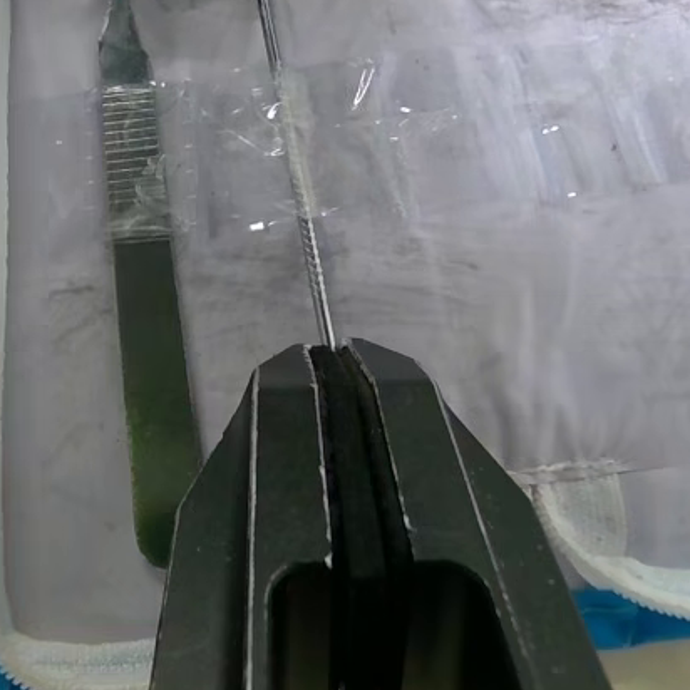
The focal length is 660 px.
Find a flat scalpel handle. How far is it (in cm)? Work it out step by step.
Position in the image: (136, 293)
Edges: (112, 255), (170, 250)
Size in pixels = sqrt((170 - 112)^2 + (255 - 250)^2) = 58 px
Real size: about 1.1 cm
Distance from the camera = focal length * real size / size in pixels = 660 * 1.1 / 58 = 12.5 cm
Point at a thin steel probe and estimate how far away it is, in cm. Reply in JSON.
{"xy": [303, 208], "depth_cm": 11.9}
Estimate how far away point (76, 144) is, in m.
0.12
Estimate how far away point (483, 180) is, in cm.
12.2
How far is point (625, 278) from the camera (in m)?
0.12
